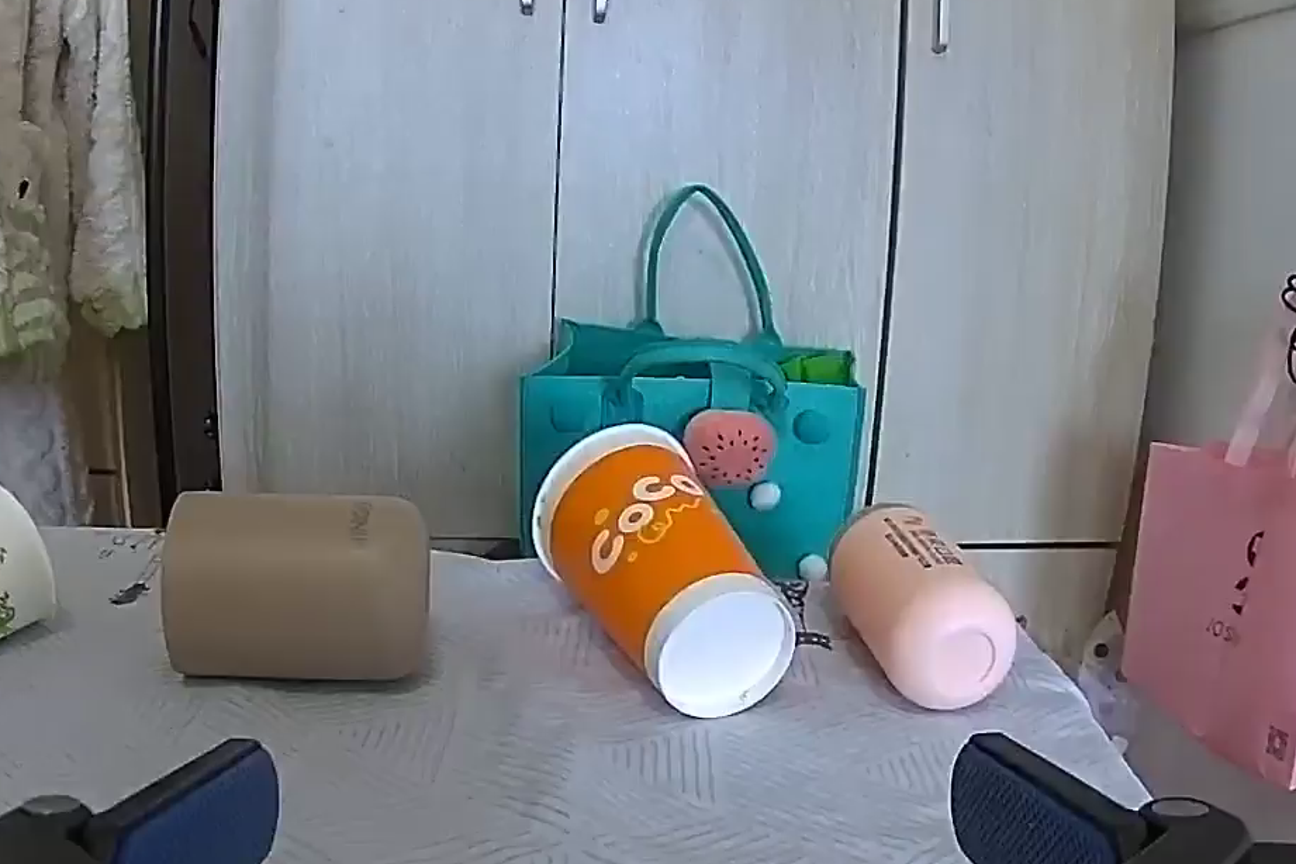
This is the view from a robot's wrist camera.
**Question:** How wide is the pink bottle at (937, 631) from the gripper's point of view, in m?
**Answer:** Close to 0.054 m.

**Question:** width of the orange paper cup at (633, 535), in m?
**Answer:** Just about 0.066 m.

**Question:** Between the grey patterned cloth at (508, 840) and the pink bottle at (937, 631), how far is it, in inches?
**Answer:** Around 7.5 in.

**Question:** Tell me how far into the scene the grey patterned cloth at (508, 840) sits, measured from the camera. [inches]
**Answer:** I'd estimate 12.4 in.

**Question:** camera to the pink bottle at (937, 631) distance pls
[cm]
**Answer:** The camera is 40.1 cm from the pink bottle at (937, 631).

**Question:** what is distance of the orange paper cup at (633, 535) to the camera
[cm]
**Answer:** Depth: 42.8 cm.

